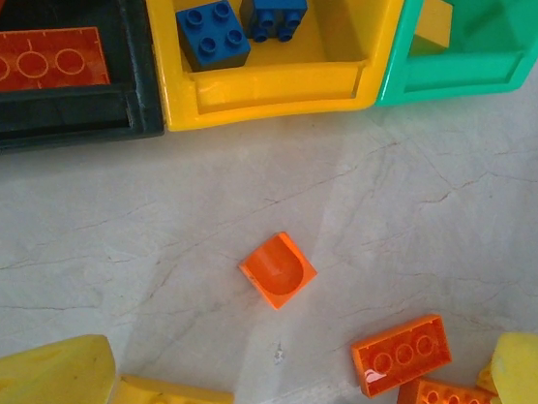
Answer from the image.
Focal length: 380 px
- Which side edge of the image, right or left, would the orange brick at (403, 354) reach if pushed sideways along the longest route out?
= left
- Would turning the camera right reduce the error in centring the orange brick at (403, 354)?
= yes
